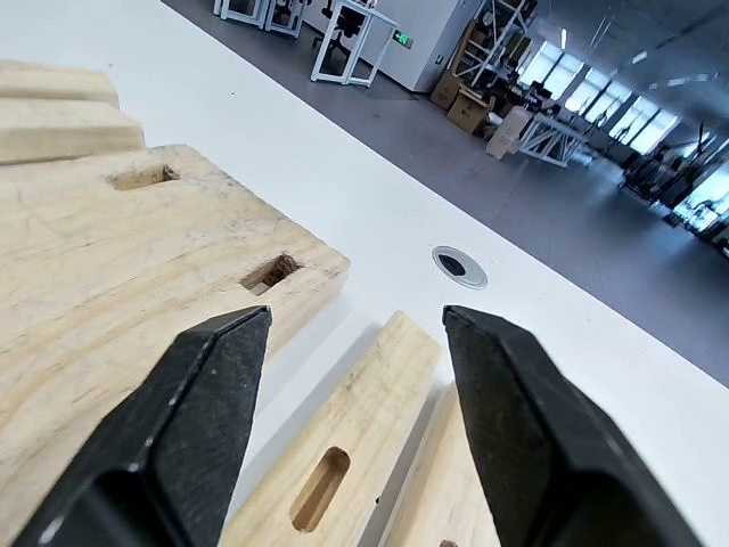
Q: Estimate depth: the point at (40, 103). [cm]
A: Approximately 19.3 centimeters
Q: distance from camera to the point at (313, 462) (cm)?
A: Approximately 12.4 centimeters
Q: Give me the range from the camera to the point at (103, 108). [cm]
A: Approximately 21.8 centimeters
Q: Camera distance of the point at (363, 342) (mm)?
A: Approximately 203 millimeters
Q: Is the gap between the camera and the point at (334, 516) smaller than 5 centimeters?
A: No
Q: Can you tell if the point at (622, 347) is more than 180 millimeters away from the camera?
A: Yes
